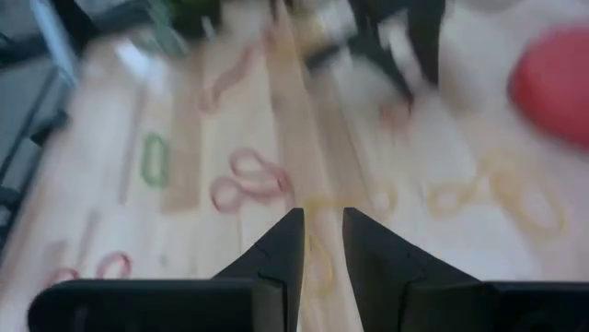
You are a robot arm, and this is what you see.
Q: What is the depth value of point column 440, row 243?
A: ~23.4 cm
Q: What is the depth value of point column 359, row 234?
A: ~8.6 cm
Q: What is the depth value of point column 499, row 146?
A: ~26.6 cm
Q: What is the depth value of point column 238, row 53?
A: ~42.9 cm
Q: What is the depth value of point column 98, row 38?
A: ~55.6 cm
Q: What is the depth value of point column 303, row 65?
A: ~38.5 cm
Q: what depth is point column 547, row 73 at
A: ~26.4 cm
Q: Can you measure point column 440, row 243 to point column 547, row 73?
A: ~18.3 cm
